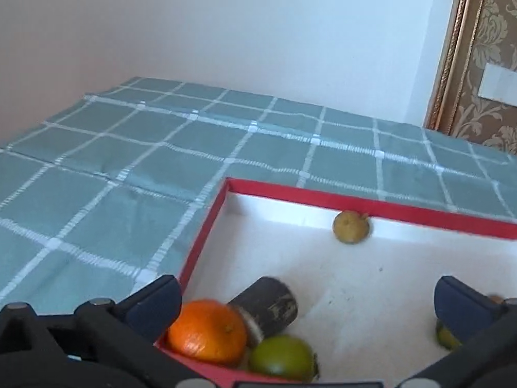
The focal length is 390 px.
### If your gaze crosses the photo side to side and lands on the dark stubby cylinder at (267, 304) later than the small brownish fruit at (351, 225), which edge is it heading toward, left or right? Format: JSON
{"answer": "left"}

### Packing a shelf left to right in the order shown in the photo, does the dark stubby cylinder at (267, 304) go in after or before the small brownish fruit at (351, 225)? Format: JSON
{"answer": "before"}

